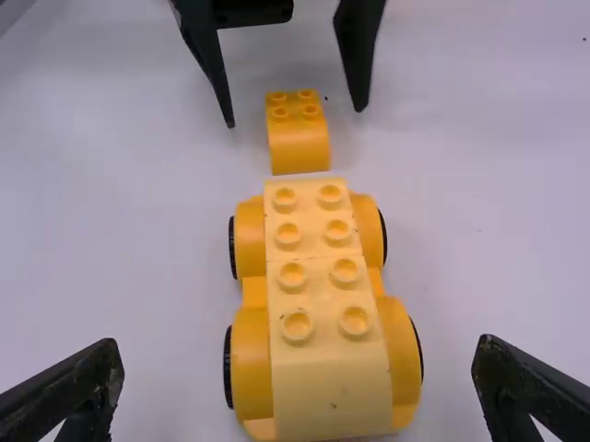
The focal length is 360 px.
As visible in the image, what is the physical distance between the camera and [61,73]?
0.27m

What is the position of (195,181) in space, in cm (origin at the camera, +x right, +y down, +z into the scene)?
(-5.4, -2.3, 19.5)

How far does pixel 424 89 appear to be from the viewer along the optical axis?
248 mm

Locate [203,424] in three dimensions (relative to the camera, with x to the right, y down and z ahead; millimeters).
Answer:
(-31, 67, 121)

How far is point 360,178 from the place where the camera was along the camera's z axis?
195mm

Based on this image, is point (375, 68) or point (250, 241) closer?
point (250, 241)

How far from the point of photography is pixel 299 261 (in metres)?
0.11

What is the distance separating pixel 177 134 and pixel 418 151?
0.473 feet

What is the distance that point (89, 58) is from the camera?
28.5cm

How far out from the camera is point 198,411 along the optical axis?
124mm

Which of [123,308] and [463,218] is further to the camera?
[463,218]

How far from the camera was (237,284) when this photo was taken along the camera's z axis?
0.15 metres

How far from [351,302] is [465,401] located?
6.0 cm

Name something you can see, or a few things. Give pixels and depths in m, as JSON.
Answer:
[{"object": "car", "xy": [323, 314], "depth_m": 0.104}, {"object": "small brick", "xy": [297, 133], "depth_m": 0.188}]

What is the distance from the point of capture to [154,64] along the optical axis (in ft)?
0.91

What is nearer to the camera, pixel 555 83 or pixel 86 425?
pixel 86 425

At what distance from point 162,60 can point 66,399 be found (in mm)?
270

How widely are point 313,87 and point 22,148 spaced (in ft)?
0.61
